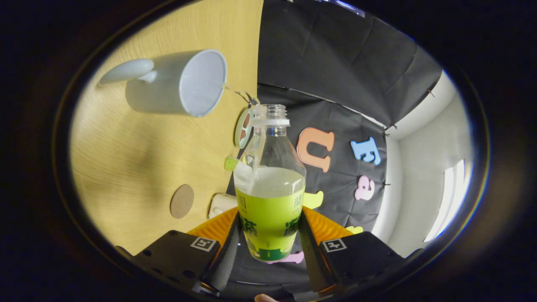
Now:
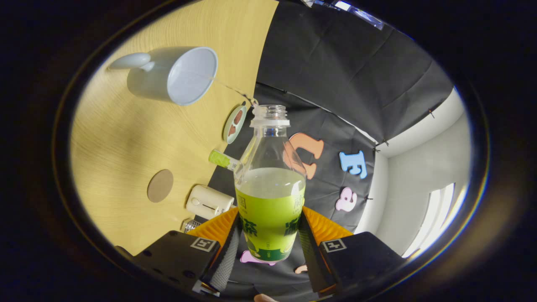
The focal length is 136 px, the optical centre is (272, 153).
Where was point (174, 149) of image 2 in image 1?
[190, 163]
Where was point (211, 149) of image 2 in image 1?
[225, 156]
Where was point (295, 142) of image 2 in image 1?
[305, 137]
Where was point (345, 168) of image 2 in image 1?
[358, 157]
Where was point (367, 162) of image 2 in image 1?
[379, 148]
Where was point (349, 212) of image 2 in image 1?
[369, 200]
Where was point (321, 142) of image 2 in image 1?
[331, 134]
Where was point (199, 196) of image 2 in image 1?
[220, 204]
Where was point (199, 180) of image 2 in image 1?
[217, 189]
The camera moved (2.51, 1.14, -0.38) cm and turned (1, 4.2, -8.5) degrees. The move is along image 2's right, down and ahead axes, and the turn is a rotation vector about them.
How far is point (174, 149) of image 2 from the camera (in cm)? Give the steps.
In image 1: (190, 163)
Lens distortion: too large to triangulate
Estimated depth: about 27.7 cm
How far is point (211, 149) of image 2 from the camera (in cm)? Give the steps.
In image 1: (225, 156)
Lens distortion: small
Without the rotation = (225, 156) rotated by (-1, -4.2, 8.5) degrees = (213, 151)
Parallax in x = 213 - 211 = 2 px, too small to triangulate
Estimated depth: about 62.0 cm
